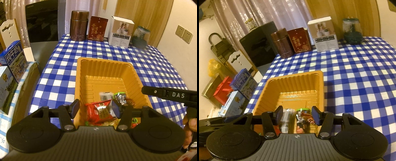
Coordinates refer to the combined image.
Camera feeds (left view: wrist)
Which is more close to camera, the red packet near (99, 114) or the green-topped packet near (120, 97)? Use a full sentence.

Of the red packet near (99, 114) and the green-topped packet near (120, 97), nearest the camera position is the red packet.

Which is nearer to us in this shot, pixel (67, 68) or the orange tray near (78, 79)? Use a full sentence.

Looking at pixel (67, 68) and the orange tray near (78, 79), what sits nearer the lens is the orange tray near (78, 79).

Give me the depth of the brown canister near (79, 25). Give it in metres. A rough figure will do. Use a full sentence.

The estimated depth of the brown canister near (79, 25) from the camera is 0.48 m.

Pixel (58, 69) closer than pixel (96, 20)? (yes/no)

Yes

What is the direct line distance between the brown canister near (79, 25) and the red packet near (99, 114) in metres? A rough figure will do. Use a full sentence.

The brown canister near (79, 25) and the red packet near (99, 114) sit about 0.50 m from each other.

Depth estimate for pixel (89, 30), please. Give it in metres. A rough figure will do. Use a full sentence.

The estimated depth of pixel (89, 30) from the camera is 0.53 m.

